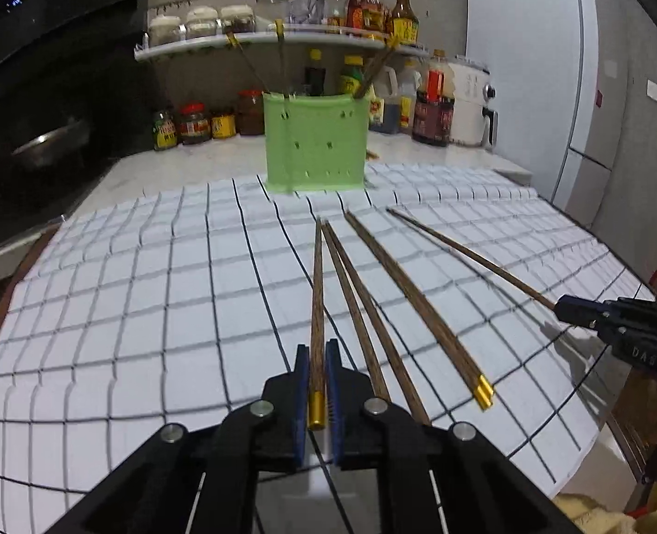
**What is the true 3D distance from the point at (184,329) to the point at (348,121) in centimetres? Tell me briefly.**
Just about 30.4 centimetres.

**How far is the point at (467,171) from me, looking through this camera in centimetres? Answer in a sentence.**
I'd say 55.5 centimetres.

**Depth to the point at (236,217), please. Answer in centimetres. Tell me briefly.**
29.9 centimetres.

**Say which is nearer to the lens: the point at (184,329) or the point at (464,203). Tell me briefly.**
The point at (184,329).

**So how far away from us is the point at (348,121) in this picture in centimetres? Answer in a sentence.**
That's 33.3 centimetres.

